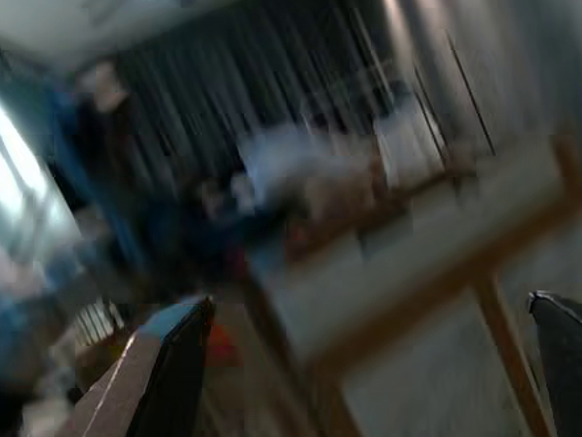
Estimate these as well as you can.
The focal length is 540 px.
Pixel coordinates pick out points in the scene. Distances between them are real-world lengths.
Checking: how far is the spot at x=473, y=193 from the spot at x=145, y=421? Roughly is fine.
24 centimetres
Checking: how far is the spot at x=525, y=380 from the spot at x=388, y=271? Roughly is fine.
11 centimetres
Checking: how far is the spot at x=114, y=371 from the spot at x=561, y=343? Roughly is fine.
8 centimetres
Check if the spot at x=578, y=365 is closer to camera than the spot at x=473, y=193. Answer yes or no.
yes
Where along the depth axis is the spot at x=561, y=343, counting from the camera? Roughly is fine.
9 centimetres
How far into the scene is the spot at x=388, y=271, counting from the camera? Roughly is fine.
26 centimetres
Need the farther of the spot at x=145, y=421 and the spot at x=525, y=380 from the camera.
the spot at x=525, y=380
